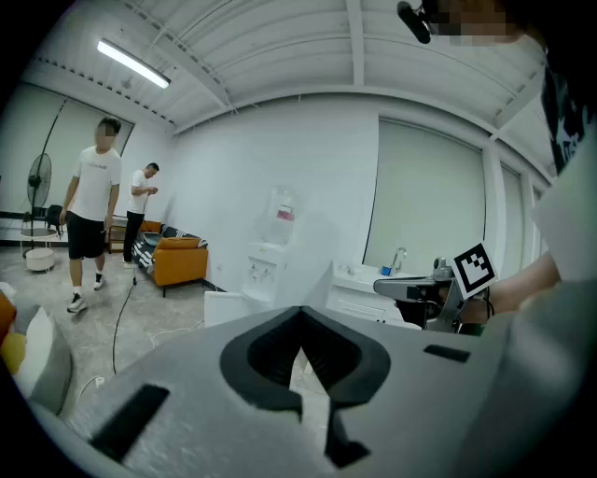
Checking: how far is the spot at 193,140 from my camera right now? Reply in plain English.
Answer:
Depth: 2.05 metres.
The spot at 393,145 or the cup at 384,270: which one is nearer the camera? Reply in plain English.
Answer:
Should be the cup at 384,270.
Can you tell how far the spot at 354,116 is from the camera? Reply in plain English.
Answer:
Around 1.22 metres.
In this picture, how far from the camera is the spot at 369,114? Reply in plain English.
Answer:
The depth is 1.17 metres.
